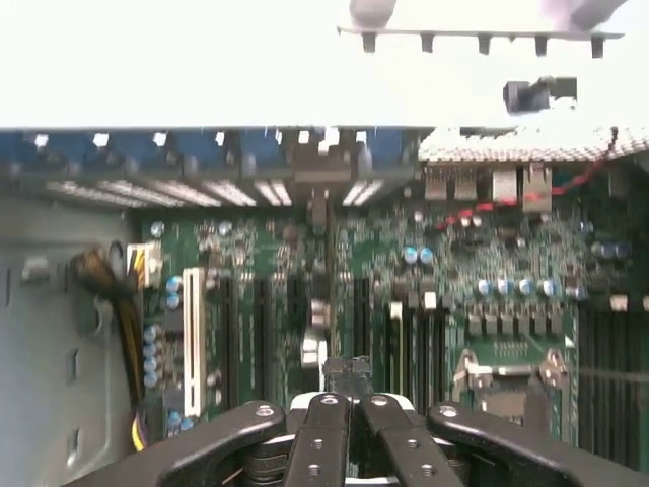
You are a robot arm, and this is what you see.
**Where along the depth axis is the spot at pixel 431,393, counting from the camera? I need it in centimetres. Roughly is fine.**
25 centimetres

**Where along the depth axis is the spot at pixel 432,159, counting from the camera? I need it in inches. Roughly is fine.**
8 inches

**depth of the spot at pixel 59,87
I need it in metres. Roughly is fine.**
0.10 metres

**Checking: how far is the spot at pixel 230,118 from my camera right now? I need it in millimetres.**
98 millimetres

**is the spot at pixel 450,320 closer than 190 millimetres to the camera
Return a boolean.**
false

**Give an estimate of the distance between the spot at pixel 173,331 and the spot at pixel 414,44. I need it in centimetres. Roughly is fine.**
24 centimetres

